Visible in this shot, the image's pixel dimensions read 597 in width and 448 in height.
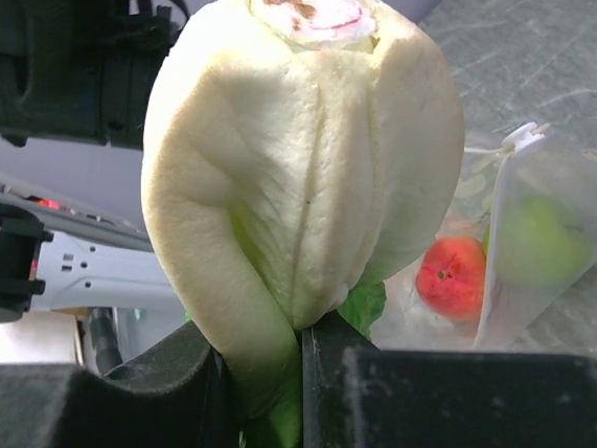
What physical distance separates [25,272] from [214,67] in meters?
0.40

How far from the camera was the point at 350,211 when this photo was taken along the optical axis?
80 mm

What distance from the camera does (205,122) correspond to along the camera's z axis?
7.4 cm

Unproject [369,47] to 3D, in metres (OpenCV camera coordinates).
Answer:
(0.012, -0.029, 0.074)

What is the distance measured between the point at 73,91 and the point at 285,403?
0.15 m

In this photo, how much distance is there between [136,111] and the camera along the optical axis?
0.19 metres

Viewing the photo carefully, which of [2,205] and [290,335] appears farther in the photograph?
[2,205]

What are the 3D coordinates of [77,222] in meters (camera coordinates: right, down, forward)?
(-0.330, -0.002, 0.675)

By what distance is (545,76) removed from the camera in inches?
18.93

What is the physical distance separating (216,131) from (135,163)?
26.04 inches

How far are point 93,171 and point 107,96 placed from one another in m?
0.53

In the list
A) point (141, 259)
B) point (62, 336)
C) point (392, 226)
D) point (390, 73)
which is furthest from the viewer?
point (62, 336)

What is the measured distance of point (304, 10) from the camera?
0.246 feet

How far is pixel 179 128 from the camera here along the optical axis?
0.07 meters

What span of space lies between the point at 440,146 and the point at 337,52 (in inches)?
1.21

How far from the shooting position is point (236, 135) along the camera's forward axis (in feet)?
0.25

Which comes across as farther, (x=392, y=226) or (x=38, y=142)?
(x=38, y=142)

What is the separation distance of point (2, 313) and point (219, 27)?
0.40m

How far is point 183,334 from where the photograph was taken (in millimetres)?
93

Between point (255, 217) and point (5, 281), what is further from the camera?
point (5, 281)

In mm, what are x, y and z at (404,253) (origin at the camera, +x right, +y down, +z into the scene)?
(25, 7, 107)

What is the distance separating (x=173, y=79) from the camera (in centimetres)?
7.7

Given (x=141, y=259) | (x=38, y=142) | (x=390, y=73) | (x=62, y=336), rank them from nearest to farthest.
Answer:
1. (x=390, y=73)
2. (x=141, y=259)
3. (x=38, y=142)
4. (x=62, y=336)
